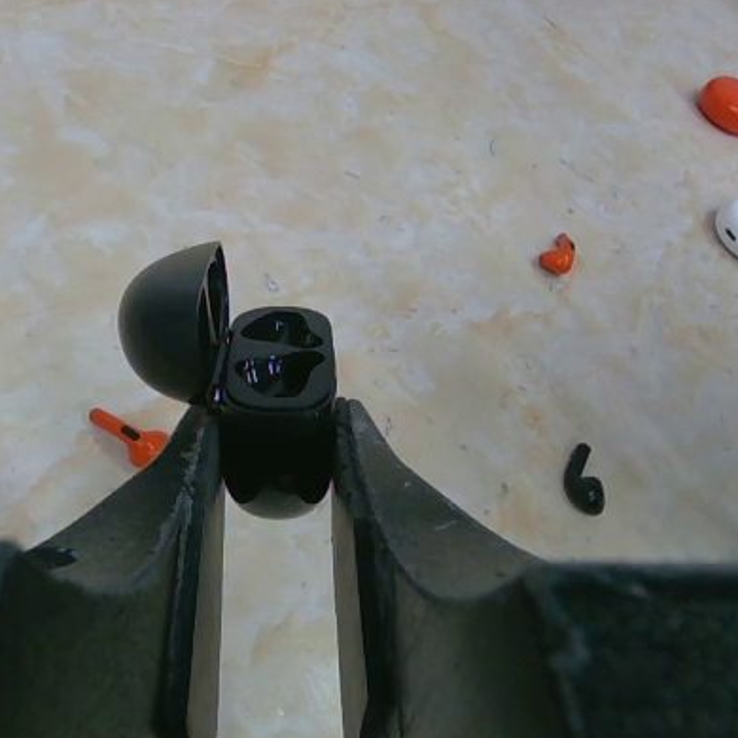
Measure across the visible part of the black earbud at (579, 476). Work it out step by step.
Physical span: about 2.7 cm
Edge pixels: (571, 453), (593, 515)
Apparent span = sqrt((593 - 571)^2 + (515 - 453)^2) = 66 px
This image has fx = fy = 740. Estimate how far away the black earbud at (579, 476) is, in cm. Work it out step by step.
Depth = focal length * physical span / apparent span = 740 * 2.7 / 66 = 30.3 cm
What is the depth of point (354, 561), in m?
0.105
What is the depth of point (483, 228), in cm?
39.0
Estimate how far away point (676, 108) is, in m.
0.520
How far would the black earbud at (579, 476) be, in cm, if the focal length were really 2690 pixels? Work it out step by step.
Depth = focal length * physical span / apparent span = 2690 * 2.7 / 66 = 110.0 cm
